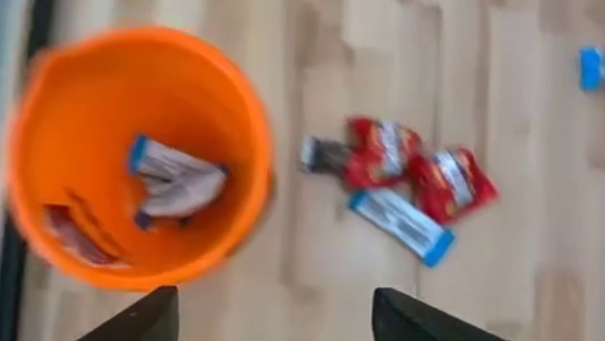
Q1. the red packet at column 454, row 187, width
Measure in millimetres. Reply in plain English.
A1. The red packet at column 454, row 187: about 56 mm.

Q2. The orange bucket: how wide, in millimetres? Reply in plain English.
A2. Looks like 164 mm.

